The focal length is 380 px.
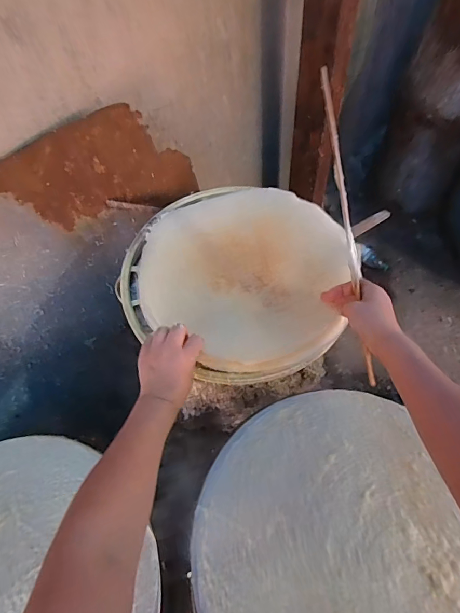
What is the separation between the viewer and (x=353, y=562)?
0.428 m

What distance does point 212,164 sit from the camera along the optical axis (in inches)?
43.13

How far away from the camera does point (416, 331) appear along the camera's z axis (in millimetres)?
1526

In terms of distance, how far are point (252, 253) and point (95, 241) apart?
15.13 inches

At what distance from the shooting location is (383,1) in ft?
4.699

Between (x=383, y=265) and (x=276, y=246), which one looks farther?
(x=383, y=265)

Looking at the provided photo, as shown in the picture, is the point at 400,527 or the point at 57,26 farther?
the point at 57,26

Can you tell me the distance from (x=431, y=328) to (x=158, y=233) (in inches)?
50.10

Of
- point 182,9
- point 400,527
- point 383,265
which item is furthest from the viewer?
point 383,265

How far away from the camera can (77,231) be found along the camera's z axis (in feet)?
2.634

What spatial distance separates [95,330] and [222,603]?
726 millimetres

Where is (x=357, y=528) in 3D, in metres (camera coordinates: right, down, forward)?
(0.150, 0.262, 0.445)

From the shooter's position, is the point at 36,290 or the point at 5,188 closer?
the point at 5,188

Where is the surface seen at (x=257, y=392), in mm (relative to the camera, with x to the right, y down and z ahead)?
(48, 152, 667)

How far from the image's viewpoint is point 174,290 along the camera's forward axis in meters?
0.628

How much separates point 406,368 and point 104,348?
827mm

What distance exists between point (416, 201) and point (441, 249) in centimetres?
24.0

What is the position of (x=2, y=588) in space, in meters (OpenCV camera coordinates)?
(-0.264, 0.329, 0.438)

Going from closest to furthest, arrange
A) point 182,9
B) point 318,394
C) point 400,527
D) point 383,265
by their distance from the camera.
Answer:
point 400,527
point 318,394
point 182,9
point 383,265

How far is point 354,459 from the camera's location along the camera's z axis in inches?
19.30

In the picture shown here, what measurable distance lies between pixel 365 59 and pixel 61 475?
1.851 metres

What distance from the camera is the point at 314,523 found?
453mm

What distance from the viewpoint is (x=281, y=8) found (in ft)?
3.333
